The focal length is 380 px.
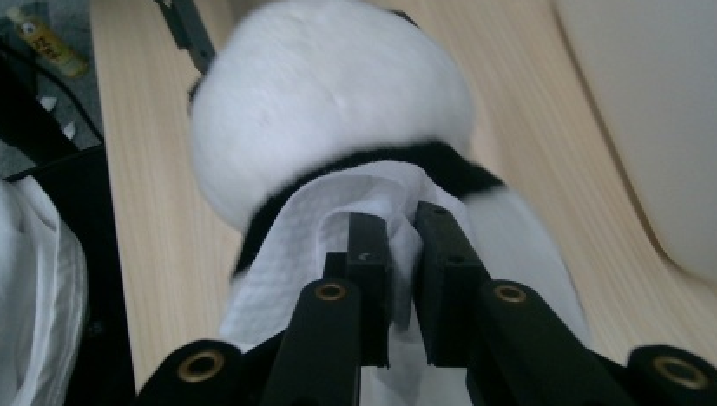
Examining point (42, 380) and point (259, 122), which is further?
point (42, 380)

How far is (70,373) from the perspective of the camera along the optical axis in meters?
0.282

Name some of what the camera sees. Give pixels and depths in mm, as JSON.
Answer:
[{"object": "white tissue", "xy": [339, 229], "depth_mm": 103}]

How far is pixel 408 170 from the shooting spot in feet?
0.376

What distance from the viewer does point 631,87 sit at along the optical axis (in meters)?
0.228

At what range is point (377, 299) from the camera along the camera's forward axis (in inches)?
2.97

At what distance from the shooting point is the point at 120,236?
246 millimetres

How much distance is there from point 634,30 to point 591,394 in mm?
248

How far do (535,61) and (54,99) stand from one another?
49.76 inches

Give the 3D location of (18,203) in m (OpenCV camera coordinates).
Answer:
(-0.289, 0.001, 0.317)

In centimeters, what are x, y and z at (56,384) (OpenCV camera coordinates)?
(-22.1, 13.3, 27.2)

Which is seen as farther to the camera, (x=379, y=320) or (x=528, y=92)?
(x=528, y=92)

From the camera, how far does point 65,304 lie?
287 mm

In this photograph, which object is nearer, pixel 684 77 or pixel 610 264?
pixel 684 77

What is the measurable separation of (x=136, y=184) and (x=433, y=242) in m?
0.244

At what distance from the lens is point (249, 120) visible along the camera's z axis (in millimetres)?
138

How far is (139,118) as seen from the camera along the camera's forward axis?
274 millimetres

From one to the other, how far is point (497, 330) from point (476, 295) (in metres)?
0.011
